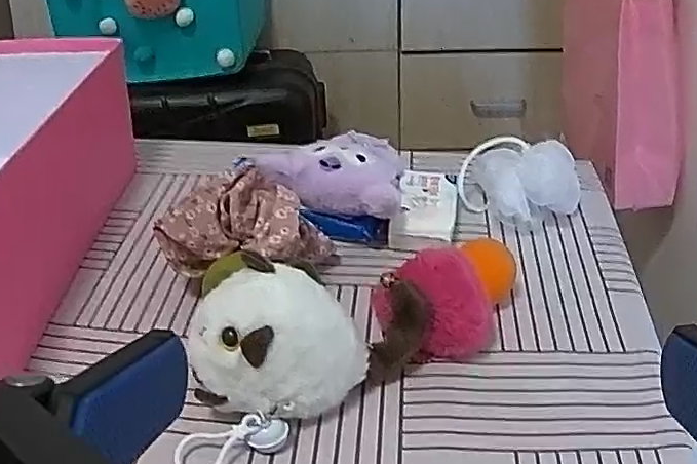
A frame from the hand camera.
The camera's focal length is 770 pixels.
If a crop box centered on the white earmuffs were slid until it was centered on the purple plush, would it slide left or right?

left

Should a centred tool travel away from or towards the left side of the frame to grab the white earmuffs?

away from

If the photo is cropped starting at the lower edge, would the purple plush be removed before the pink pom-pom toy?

no

